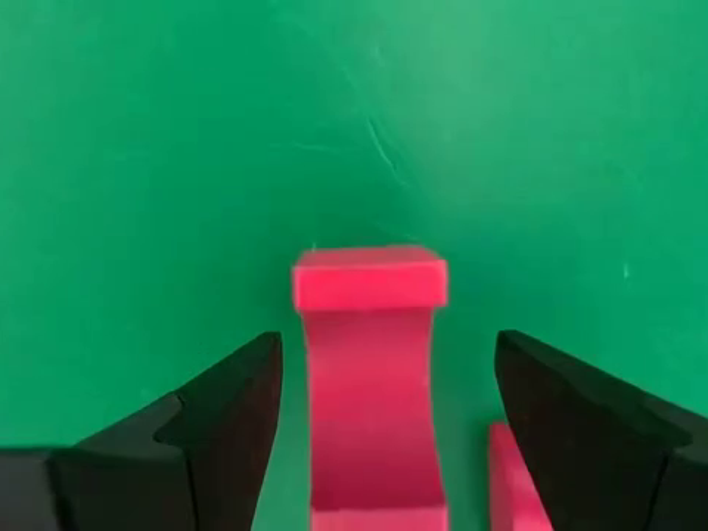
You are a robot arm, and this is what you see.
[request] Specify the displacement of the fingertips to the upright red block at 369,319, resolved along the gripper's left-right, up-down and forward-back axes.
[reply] 0.006 meters to the left / 0.018 meters up / 0.020 meters back
